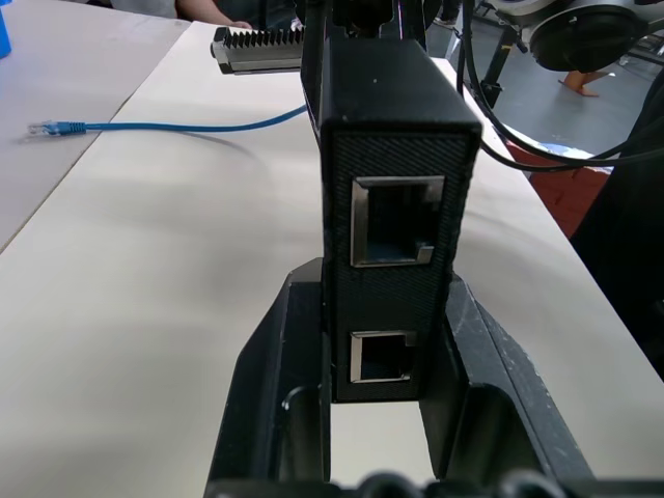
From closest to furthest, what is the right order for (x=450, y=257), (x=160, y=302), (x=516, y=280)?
(x=450, y=257) → (x=160, y=302) → (x=516, y=280)

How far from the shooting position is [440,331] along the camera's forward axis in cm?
7.0

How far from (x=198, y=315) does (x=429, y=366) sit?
0.561ft

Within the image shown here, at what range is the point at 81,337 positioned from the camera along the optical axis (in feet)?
0.65

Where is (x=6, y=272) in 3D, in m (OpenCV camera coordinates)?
(-0.179, 0.011, 0.221)

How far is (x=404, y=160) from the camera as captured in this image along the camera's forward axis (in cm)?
5.8

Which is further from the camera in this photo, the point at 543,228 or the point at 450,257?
the point at 543,228

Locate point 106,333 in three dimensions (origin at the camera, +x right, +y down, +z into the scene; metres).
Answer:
(-0.114, 0.041, 0.203)

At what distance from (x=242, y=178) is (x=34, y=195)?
0.14 metres

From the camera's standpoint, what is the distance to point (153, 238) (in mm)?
255

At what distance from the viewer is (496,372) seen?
0.06 m

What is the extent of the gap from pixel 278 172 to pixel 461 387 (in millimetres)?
290

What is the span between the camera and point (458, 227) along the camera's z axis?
6.3 centimetres

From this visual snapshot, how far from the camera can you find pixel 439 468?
7.1cm

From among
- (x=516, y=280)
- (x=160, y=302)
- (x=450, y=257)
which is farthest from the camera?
(x=516, y=280)

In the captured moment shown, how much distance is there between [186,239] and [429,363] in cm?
21.6

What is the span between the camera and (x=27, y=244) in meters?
0.24

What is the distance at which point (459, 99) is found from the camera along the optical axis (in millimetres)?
61

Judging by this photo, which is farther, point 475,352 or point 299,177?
point 299,177

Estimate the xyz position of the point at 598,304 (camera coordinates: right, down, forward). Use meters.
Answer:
(0.183, 0.036, 0.279)

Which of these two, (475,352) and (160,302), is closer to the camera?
(475,352)

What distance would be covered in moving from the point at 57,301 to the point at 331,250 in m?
0.21

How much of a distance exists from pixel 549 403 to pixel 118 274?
230 mm
